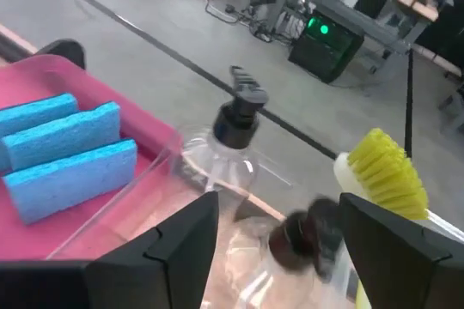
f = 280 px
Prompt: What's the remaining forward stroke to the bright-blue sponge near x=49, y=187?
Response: 12.1 centimeters

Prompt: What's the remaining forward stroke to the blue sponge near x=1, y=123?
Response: 14.2 centimeters

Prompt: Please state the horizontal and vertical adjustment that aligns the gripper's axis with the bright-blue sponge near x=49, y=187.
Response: 18.8 centimeters left; 5.5 centimeters down

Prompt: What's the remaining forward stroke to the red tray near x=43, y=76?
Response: 22.0 centimeters

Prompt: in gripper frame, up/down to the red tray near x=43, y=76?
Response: 3.0 centimeters up

